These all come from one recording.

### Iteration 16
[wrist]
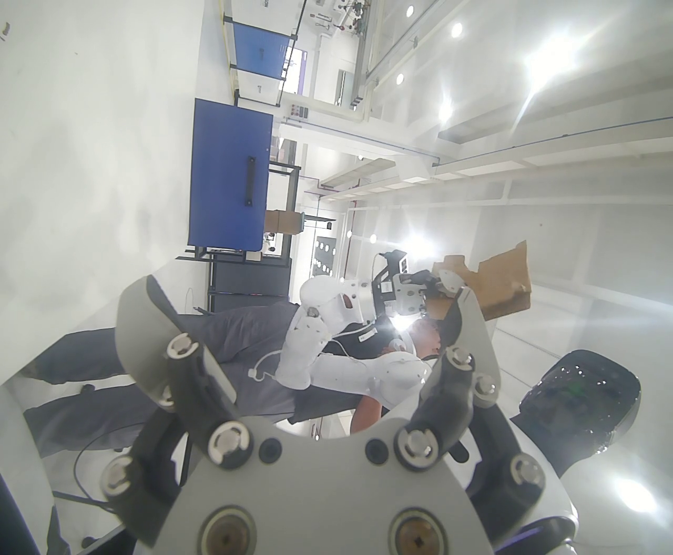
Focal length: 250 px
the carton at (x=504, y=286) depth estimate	1.2 feet
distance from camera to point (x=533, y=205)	14.1 feet
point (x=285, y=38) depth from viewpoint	12.0 feet

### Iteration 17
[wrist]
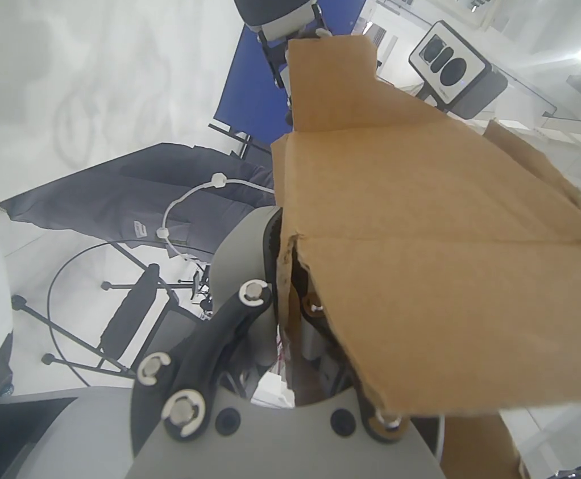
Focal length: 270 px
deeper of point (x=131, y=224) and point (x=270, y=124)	point (x=131, y=224)
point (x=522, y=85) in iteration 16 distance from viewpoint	12.3 feet
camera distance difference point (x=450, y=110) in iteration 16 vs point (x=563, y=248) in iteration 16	3.0 feet
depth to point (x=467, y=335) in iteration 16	0.3 feet
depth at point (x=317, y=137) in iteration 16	18.3 feet
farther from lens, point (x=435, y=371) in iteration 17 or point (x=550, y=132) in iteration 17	point (x=550, y=132) in iteration 17
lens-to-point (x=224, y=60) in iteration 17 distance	1.5 feet
